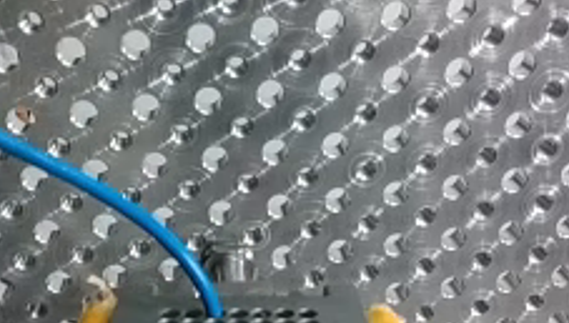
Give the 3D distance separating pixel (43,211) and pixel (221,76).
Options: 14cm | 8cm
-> 8cm
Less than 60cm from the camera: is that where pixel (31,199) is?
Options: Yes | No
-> Yes
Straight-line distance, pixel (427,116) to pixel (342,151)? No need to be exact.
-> 3cm.
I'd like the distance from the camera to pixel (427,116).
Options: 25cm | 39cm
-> 25cm
